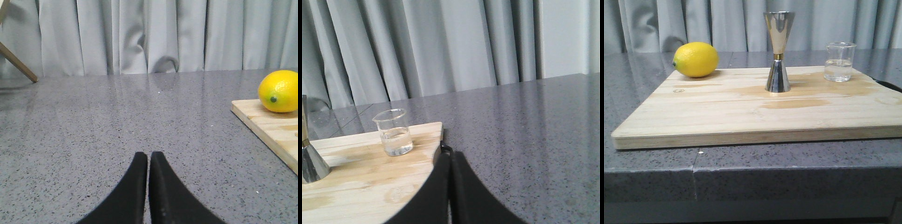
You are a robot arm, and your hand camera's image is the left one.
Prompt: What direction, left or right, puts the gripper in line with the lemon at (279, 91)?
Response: Going by the photo, right.

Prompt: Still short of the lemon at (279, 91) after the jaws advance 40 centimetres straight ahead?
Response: No

